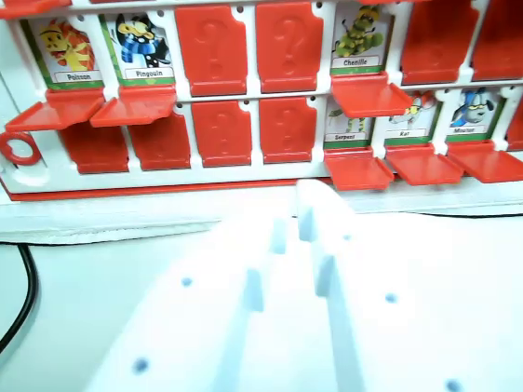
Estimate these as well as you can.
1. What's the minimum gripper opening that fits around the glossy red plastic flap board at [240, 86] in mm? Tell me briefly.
27 millimeters, roughly.
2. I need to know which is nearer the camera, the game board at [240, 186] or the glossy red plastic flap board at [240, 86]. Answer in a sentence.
The glossy red plastic flap board is closest.
